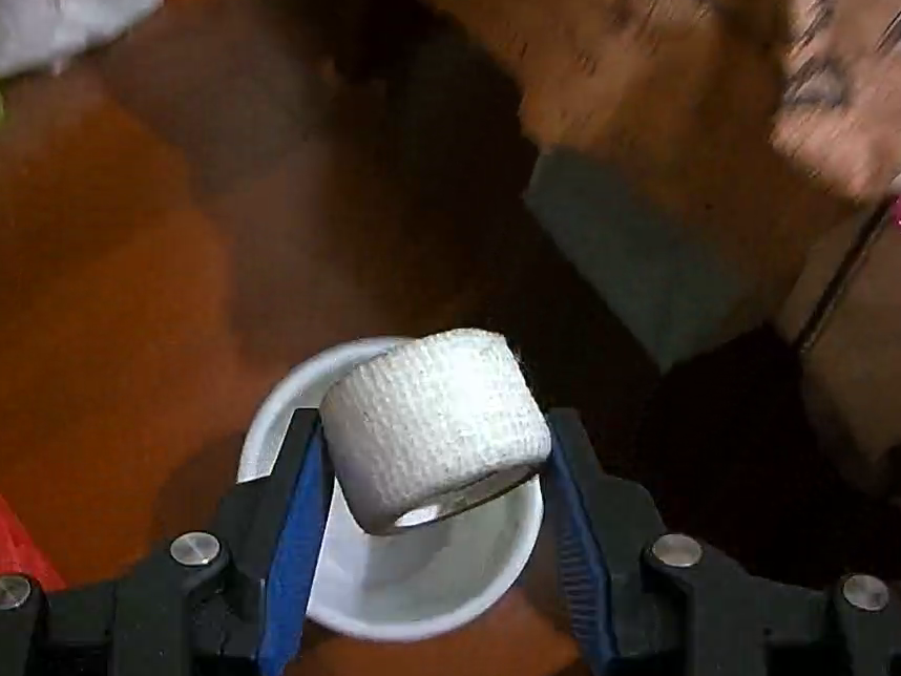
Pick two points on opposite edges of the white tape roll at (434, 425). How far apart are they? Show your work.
Real size: about 3.5 cm
Edges: (336, 469), (527, 387)
Size in pixels = sqrt((527 - 336)^2 + (469 - 387)^2) = 208 px
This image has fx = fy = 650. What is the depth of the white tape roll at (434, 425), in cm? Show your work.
Distance from the camera = focal length * real size / size in pixels = 650 * 3.5 / 208 = 10.9 cm
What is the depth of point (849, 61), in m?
0.270
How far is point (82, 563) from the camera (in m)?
0.451
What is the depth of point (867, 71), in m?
0.269
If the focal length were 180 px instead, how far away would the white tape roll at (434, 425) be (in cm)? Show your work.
Distance from the camera = focal length * real size / size in pixels = 180 * 3.5 / 208 = 3.0 cm
